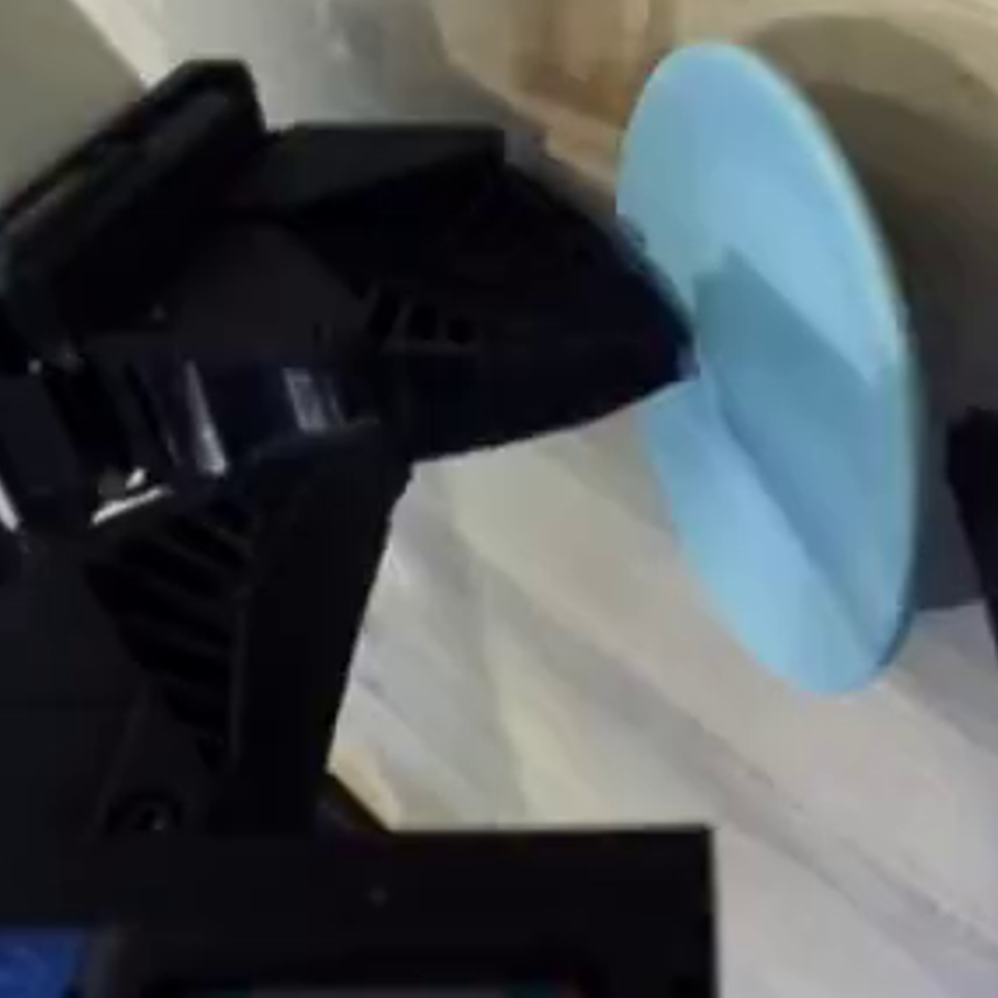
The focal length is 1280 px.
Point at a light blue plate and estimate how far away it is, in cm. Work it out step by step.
Location: (789, 432)
Endpoints: (742, 51), (812, 688)
Size in the image = √((812 − 742)² + (688 − 51)²) = 641 px
Actual size ≈ 10.9 cm
Distance from the camera = focal length × actual size / size in the image = 1280 × 10.9 / 641 = 21.8 cm
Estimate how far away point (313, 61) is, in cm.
34.5
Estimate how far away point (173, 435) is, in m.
0.243
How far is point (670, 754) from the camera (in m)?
0.320
